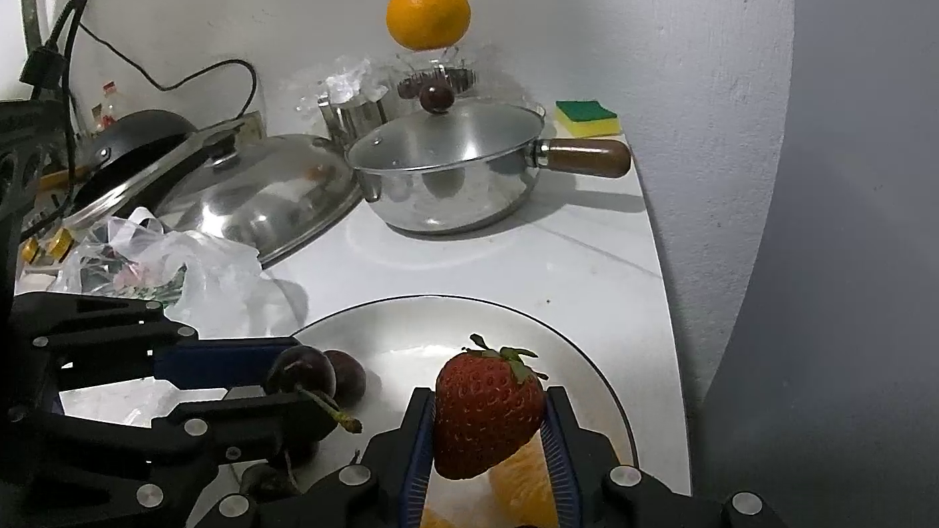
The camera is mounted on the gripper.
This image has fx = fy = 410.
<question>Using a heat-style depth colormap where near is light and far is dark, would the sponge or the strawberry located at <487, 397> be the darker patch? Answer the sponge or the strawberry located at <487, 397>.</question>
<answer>the sponge</answer>
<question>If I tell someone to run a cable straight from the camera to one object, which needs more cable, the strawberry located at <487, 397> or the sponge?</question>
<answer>the sponge</answer>
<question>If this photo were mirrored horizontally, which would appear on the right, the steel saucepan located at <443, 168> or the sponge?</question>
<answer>the steel saucepan</answer>
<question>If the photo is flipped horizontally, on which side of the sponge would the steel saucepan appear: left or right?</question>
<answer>right</answer>
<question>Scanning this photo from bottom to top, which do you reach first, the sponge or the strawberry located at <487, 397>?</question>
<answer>the strawberry</answer>
